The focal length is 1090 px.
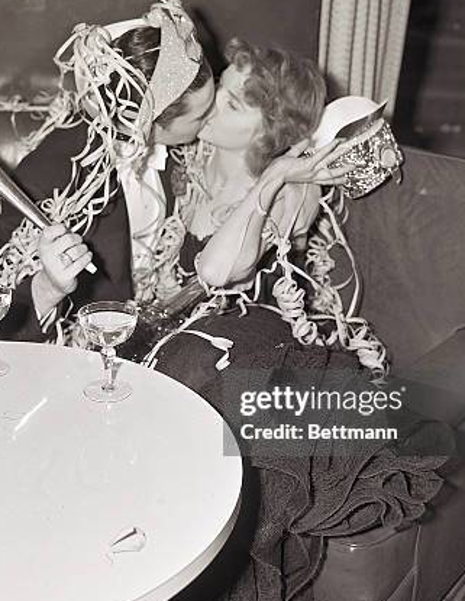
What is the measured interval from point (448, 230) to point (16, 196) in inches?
33.4

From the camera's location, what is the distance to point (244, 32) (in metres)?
2.70

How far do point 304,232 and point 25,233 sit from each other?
1.86 feet

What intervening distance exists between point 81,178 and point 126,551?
1.04 meters

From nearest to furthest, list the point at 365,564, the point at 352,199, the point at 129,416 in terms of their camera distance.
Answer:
the point at 129,416 → the point at 365,564 → the point at 352,199

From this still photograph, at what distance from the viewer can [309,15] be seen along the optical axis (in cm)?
269

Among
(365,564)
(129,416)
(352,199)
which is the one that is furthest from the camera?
(352,199)

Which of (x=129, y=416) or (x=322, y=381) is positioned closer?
(x=129, y=416)

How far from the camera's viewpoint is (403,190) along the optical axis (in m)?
2.24

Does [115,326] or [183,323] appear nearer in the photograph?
[115,326]

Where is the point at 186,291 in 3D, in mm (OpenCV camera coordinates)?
(-91, -17, 2146)

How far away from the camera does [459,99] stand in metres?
5.00

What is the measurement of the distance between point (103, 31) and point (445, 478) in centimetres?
107

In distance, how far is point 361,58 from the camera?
2.64 meters

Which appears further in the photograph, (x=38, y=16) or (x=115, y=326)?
(x=38, y=16)

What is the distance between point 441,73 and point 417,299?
3.28 metres

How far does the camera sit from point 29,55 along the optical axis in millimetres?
2634

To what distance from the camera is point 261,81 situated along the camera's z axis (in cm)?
209

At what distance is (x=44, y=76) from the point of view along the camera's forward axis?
265 centimetres

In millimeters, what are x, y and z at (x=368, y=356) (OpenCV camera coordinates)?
(277, 115, 2221)

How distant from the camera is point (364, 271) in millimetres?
2319

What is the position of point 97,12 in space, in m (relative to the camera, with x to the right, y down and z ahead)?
(-0.33, -0.70, 2.62)

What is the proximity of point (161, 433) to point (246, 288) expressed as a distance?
668 mm
